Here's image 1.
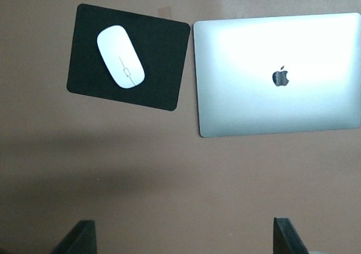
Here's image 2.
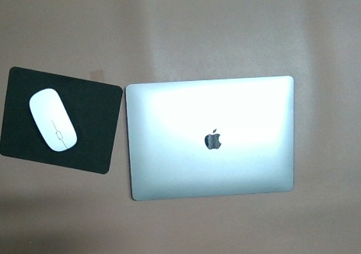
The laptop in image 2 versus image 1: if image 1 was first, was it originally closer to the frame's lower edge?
no

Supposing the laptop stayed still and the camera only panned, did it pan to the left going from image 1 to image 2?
no

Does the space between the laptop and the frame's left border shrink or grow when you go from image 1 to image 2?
shrink

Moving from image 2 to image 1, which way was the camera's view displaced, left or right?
left

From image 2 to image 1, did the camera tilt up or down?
down

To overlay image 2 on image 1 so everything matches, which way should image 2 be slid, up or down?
up

